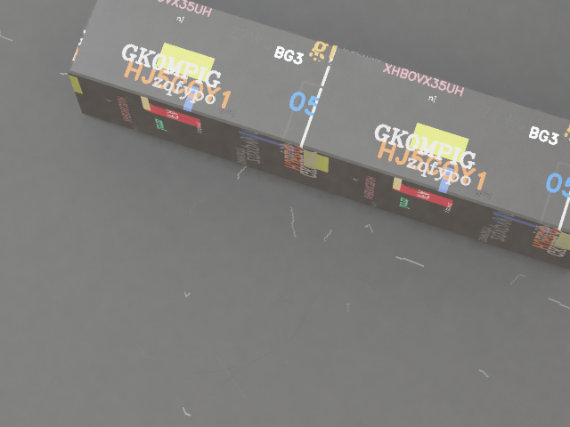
[INFO] point <568, 294> z-depth: 67.1cm
[INFO] point <145, 1> z-depth: 65.0cm
[INFO] point <521, 201> z-depth: 63.1cm
[INFO] point <391, 105> z-depth: 64.0cm
[INFO] point <168, 37> z-depth: 64.6cm
[INFO] point <492, 134> z-depth: 63.7cm
